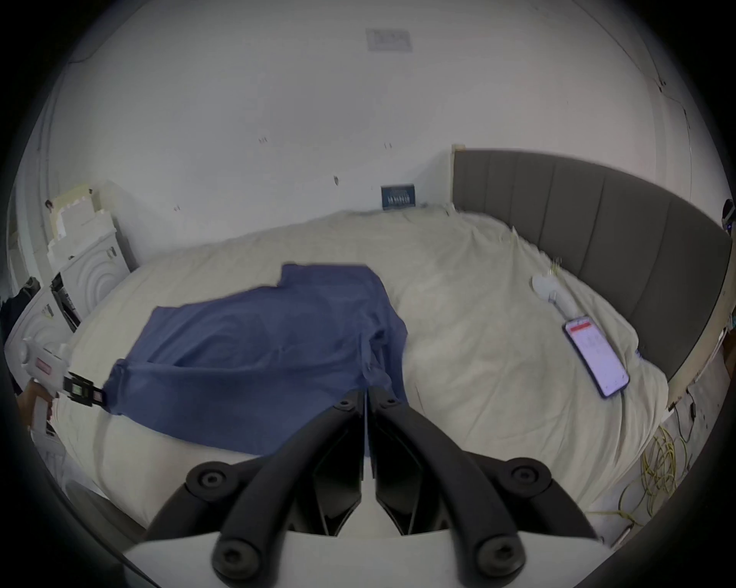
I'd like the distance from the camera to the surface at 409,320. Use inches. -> 14.3 inches.
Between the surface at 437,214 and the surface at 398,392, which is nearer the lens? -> The surface at 398,392.
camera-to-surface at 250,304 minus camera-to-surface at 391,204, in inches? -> -25.6 inches.
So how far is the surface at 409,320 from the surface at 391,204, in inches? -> 35.3 inches.
